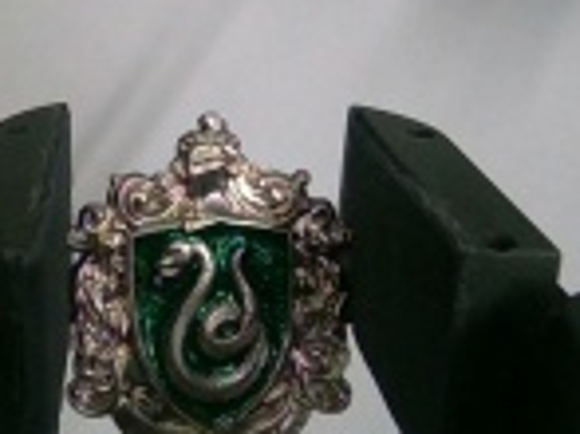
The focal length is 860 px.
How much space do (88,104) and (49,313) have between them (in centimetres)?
15.5

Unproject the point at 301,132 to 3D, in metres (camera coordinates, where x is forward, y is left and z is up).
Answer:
(0.243, -0.002, 0.024)

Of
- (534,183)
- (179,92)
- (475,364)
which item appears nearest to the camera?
(475,364)

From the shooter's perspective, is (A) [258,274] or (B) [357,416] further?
(B) [357,416]

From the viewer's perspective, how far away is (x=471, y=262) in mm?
74

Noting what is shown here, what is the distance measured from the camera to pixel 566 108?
0.904ft

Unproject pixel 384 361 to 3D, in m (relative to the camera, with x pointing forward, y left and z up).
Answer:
(0.089, -0.009, -0.014)

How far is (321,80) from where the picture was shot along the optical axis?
0.826ft

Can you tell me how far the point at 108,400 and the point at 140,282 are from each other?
0.012m

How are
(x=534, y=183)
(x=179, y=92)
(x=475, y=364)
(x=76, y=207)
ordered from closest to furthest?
(x=475, y=364), (x=76, y=207), (x=179, y=92), (x=534, y=183)

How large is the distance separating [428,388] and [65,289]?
3.6cm

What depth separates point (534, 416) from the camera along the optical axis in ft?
0.259

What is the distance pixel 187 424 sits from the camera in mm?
87

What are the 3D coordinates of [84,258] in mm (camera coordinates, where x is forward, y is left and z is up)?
(89, 22, -4)

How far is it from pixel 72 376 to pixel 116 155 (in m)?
0.141

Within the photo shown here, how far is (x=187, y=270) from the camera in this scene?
86 mm

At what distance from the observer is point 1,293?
0.230ft

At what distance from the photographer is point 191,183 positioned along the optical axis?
0.285 feet

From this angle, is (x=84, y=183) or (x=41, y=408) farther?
(x=84, y=183)

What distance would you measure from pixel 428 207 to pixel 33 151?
41 mm

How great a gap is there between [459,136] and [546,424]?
18.9 cm

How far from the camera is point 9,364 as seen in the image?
0.072m

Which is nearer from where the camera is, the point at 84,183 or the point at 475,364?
the point at 475,364
